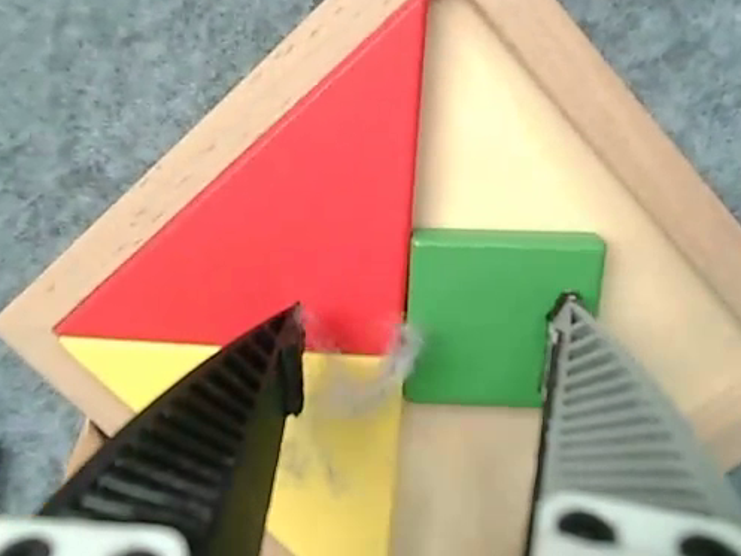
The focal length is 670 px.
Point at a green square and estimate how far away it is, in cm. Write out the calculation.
Location: (498, 309)
Edge pixels: (501, 405), (508, 231)
Span in pixels = sqrt((508 - 501)**2 + (405 - 231)**2) = 174 px
Actual span ~ 3.4 cm
Distance from the camera = focal length * actual span / span in pixels = 670 * 3.4 / 174 = 13.1 cm
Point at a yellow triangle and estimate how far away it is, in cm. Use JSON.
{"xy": [328, 482], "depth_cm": 13.7}
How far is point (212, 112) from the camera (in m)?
0.119
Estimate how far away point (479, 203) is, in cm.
12.7
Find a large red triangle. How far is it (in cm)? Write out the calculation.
Location: (289, 206)
Edge pixels: (237, 158), (392, 325)
Span in pixels = sqrt((392 - 237)**2 + (325 - 158)**2) = 228 px
Actual span ~ 4.2 cm
Distance from the camera = focal length * actual span / span in pixels = 670 * 4.2 / 228 = 12.3 cm
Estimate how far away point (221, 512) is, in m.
0.083
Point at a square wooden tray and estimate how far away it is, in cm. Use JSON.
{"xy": [565, 55], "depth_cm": 11.2}
